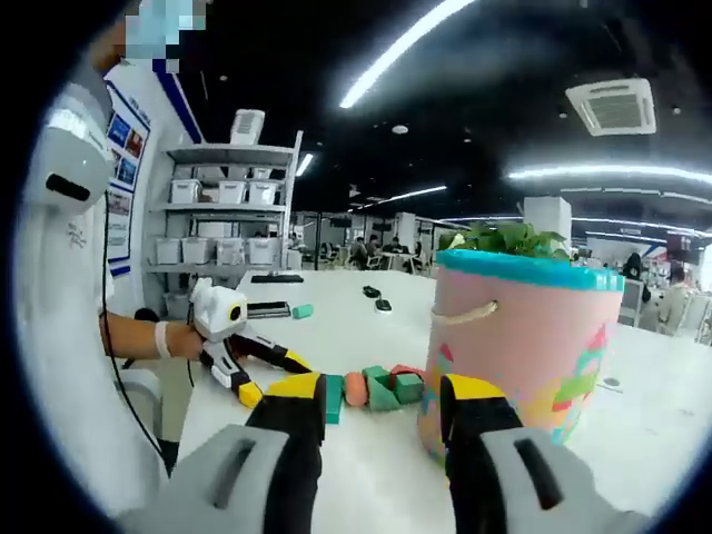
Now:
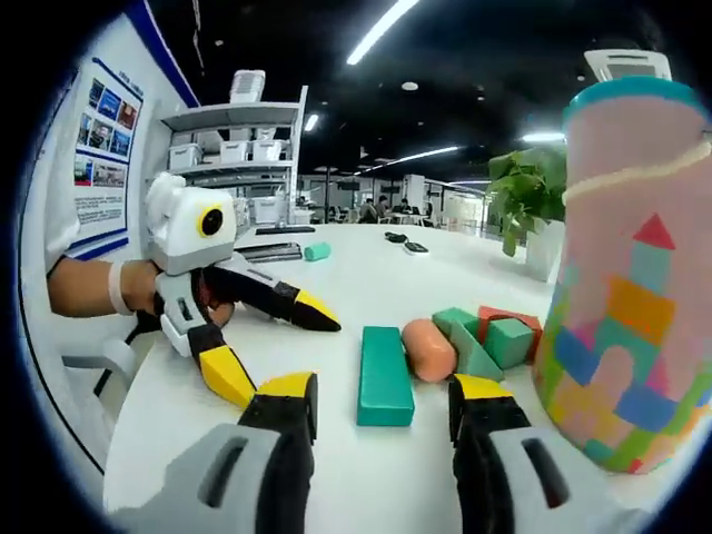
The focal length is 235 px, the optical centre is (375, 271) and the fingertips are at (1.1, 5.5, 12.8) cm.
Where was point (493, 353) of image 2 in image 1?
[397, 394]
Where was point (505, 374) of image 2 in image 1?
[403, 406]
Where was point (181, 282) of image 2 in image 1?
[220, 346]
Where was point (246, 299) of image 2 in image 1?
[254, 354]
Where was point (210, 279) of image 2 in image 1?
[232, 341]
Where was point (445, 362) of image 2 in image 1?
[361, 397]
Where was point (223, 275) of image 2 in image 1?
[241, 339]
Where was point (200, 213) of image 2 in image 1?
[229, 308]
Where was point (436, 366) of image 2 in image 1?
[356, 399]
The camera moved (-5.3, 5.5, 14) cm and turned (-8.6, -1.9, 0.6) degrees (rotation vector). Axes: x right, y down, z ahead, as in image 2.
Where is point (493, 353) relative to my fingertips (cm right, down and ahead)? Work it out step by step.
Same point in image 1: (397, 394)
Lens distortion: too large to triangulate
Depth ≈ 15.7 cm
Right of the camera ≈ 9.1 cm
Down from the camera ≈ 6.3 cm
Offset = (right, down, depth) - fingertips = (9.1, 6.3, 15.7) - (1.1, 5.5, 12.8) = (8.0, 0.8, 2.9) cm
Is that point where the fingertips would close? no
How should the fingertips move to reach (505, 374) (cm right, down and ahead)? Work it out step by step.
Same point in image 1: (403, 406)
Lens distortion: too large to triangulate
Depth ≈ 14.4 cm
Right of the camera ≈ 9.7 cm
Down from the camera ≈ 7.7 cm
Offset = (right, down, depth) - fingertips = (9.7, 7.7, 14.4) - (1.1, 5.5, 12.8) = (8.6, 2.2, 1.6) cm
Is that point where the fingertips would close? no
